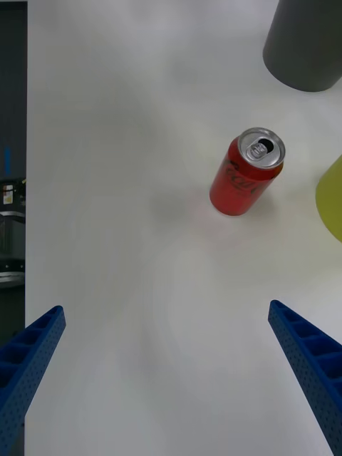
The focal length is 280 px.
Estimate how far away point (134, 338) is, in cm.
33.4
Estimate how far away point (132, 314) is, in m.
0.343
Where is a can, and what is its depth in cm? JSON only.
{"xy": [245, 172], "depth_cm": 30.8}
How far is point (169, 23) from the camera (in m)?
0.556
